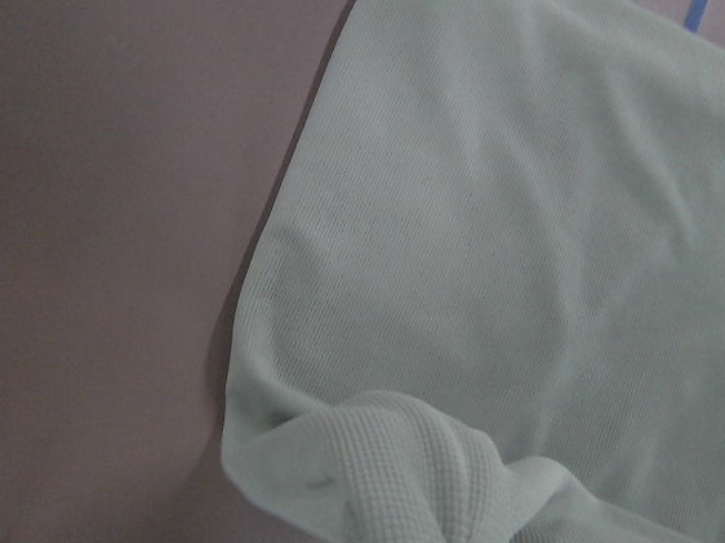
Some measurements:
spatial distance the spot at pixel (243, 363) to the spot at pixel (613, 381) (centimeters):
20.6
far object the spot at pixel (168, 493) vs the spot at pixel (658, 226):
spot at pixel (658, 226)
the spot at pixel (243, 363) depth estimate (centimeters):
30.2
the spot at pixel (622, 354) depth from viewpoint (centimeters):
33.9
